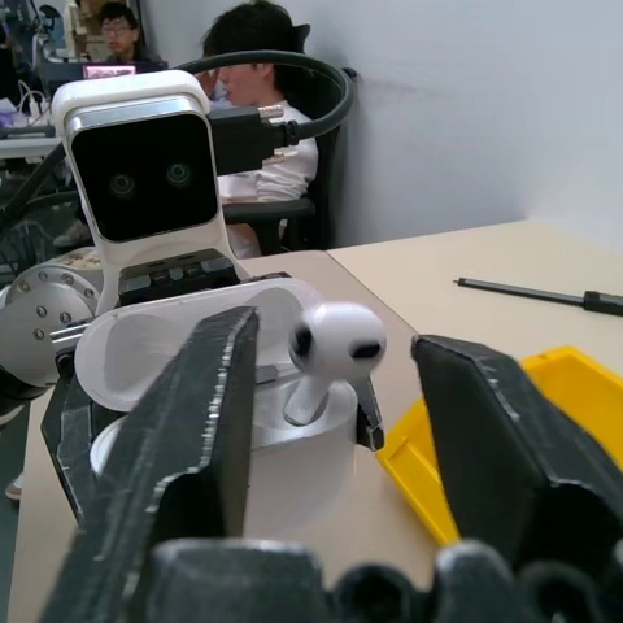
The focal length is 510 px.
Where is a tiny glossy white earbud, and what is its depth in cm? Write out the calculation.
Pixel: (334, 344)
Edge pixels: (294, 361), (374, 368)
Size in pixels = √((374 - 294)² + (368 - 361)²) = 80 px
Physical size ≈ 1.7 cm
Depth = focal length × physical size / size in pixels = 510 × 1.7 / 80 = 10.8 cm
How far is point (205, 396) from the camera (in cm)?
6.5
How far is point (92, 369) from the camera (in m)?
0.110
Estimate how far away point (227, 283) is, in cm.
15.7
